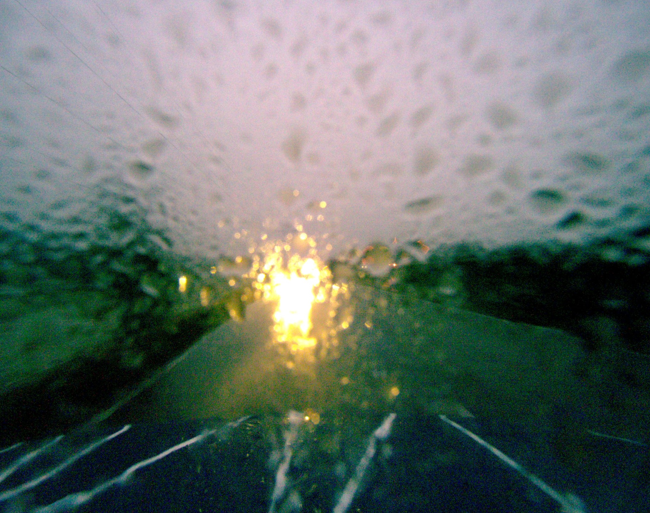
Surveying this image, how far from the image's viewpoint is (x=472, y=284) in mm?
27770

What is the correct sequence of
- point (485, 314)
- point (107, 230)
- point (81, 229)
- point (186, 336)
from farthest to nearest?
point (485, 314) → point (107, 230) → point (81, 229) → point (186, 336)

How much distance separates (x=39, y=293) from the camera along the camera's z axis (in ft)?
178

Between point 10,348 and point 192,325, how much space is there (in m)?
18.8

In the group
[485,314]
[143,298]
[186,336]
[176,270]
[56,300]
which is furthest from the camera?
[56,300]

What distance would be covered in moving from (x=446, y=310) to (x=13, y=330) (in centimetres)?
3267

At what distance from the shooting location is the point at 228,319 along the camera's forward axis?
9438mm

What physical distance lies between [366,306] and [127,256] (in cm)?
987

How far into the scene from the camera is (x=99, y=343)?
58.1ft

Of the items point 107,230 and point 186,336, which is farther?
point 107,230

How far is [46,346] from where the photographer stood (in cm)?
1676

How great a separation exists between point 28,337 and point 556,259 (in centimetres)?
3980

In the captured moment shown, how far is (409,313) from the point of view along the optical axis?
1060cm

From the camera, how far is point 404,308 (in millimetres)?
11807

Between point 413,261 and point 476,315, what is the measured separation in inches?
1657

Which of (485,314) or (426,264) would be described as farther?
(426,264)

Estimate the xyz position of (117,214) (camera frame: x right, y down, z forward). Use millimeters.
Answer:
(-8154, -1643, 10495)

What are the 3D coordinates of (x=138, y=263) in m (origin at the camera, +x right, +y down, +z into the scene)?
(-7.44, 0.29, 10.59)

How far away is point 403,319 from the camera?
9.33 m

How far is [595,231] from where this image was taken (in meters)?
11.4

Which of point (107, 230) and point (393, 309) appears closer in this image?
point (107, 230)

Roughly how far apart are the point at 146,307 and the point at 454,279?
2945 centimetres

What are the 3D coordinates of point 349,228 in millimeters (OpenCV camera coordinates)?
(246, -291, 3070)
